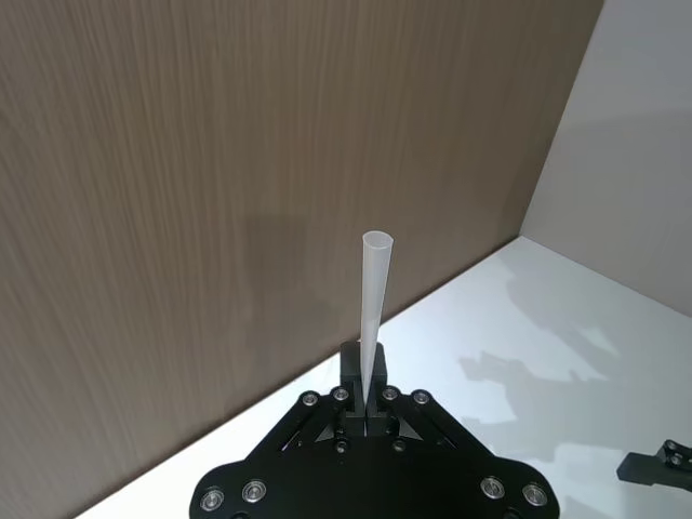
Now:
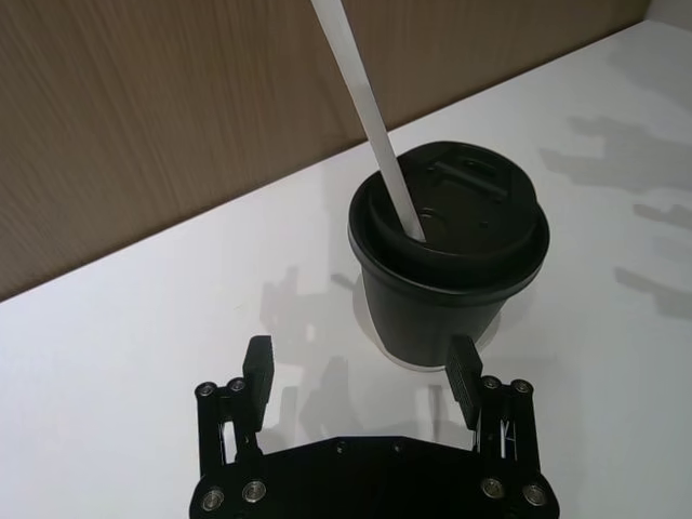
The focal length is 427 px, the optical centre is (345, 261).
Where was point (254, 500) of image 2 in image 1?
on the gripper
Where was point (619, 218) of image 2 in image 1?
[513, 443]
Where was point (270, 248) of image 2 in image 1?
hidden
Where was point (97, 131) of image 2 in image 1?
[84, 427]
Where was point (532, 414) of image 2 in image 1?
on the gripper
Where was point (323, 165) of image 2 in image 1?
[273, 397]
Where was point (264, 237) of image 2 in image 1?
hidden
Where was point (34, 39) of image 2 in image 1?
[47, 384]
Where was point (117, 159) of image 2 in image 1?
[96, 442]
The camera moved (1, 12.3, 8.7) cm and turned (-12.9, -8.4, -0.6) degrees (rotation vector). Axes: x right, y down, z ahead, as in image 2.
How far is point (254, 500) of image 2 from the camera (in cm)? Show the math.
In image 1: it moves with the camera, so can't triangulate
Depth ≈ 10.8 cm
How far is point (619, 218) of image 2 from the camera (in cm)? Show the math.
In image 1: (513, 443)
Lens distortion: small
With the camera's turn undone = (513, 443) rotated by (12.9, 8.4, 0.6) degrees = (574, 348)
Shift in y = 348 − 218 = 130 px
Pixels from centre = 348 − 261 = 87 px
Depth = (focal length × move down − pixels from centre × move ahead) / shift = (427 × 12.3 − 87 × 8.7) / 130 = (5252.1 − 756.9) / 130 = 4495.2 / 130 = 34.6 cm
